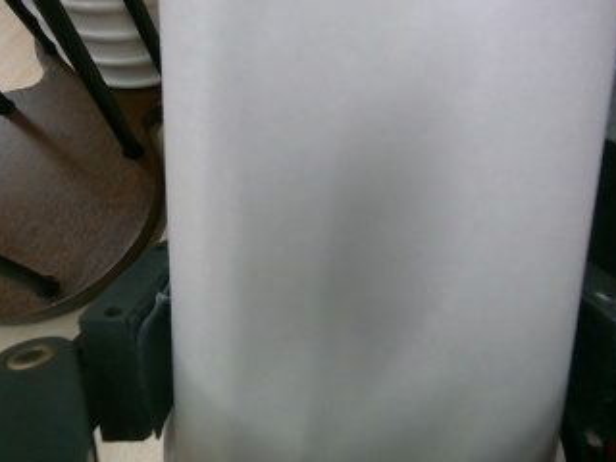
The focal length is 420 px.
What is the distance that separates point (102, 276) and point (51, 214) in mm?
35

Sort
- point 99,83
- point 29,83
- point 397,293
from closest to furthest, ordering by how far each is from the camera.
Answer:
point 397,293, point 99,83, point 29,83

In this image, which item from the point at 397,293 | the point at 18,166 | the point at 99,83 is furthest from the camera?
the point at 18,166

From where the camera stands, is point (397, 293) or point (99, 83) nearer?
point (397, 293)

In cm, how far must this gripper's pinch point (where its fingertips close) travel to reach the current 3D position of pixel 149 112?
13.0

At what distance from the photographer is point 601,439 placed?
0.201ft

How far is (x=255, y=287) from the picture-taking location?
52 mm

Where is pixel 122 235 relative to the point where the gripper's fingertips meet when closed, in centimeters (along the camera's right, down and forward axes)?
(-8.4, -0.6, 5.3)

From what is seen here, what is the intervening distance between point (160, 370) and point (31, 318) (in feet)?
0.385

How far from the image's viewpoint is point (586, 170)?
52mm

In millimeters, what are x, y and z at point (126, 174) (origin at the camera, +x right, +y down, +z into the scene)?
(-77, -24, 177)

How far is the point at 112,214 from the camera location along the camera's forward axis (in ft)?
0.555

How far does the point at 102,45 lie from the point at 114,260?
0.089m

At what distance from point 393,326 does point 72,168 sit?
17.1cm

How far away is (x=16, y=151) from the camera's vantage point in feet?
0.586

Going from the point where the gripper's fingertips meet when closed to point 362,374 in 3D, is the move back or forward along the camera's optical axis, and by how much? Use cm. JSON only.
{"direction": "back", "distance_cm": 6.1}

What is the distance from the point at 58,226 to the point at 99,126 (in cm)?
4.9

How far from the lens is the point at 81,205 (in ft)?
0.557

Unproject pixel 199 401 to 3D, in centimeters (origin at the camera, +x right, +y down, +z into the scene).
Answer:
(-1.6, 2.5, 6.0)

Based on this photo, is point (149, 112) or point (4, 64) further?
point (4, 64)

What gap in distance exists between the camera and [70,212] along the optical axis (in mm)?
168

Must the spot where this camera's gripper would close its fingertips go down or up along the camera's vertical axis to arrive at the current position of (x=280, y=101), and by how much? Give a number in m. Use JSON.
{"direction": "up", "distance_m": 0.022}

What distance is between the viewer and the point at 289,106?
47 mm

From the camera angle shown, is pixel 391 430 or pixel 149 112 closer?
pixel 391 430

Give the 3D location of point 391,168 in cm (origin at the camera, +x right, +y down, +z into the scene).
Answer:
(0.9, -0.7, 4.7)

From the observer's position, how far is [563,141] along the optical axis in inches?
1.93

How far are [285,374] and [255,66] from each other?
3.7cm
